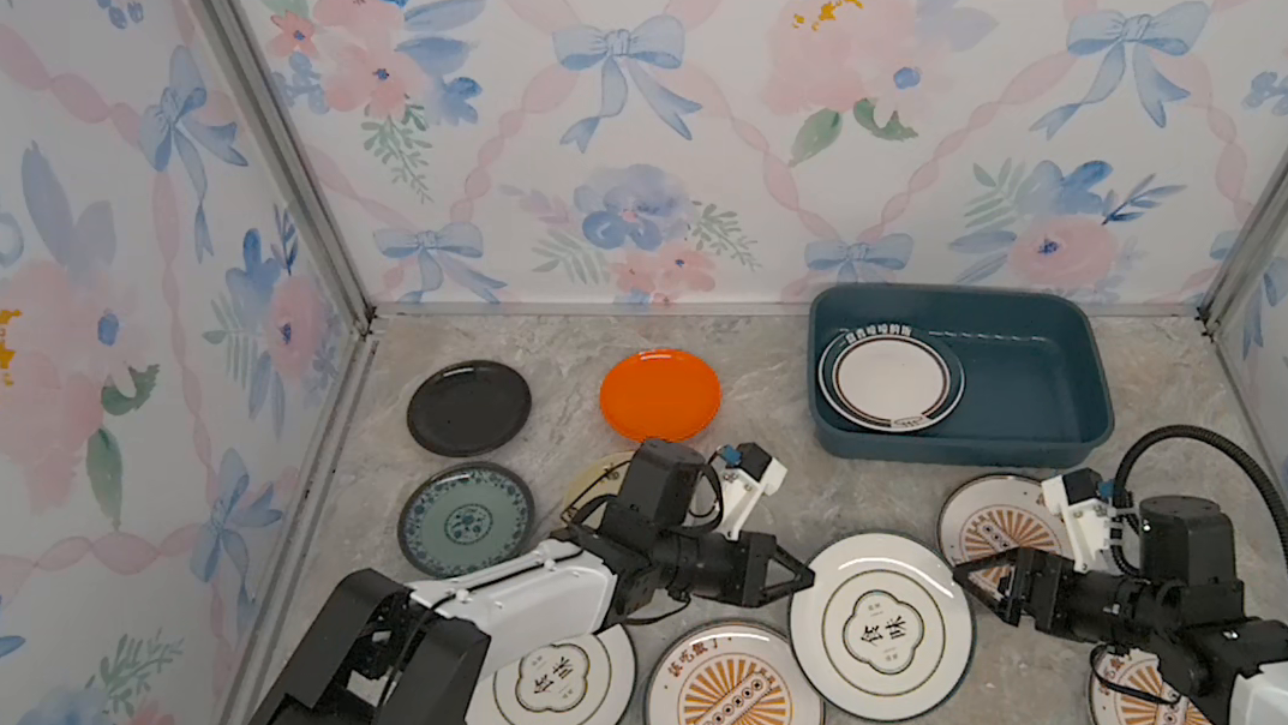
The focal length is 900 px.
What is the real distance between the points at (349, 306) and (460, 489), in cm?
36.1
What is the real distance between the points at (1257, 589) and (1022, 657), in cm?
27.9
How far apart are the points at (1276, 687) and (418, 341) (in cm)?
103.1
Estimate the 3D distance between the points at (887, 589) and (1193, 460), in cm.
46.9
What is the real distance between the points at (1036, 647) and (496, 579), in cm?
60.4
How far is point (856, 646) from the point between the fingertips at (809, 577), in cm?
7.7
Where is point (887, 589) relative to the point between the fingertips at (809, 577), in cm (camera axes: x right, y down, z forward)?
7.7, 1.3, 0.9
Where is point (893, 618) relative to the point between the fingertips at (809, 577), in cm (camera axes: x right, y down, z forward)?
8.0, 3.8, -0.4
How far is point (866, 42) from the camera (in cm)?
97.8
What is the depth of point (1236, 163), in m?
1.088
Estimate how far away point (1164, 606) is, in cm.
70.0
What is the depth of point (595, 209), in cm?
114.8
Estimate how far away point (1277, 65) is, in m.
0.994
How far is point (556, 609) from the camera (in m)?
0.598
